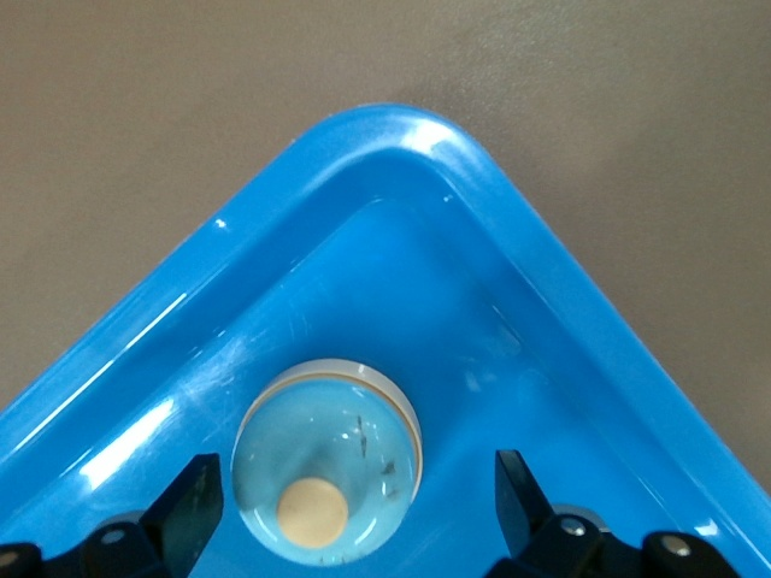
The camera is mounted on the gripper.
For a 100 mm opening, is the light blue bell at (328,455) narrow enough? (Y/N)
Y
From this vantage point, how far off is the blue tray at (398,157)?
roughly 129 mm
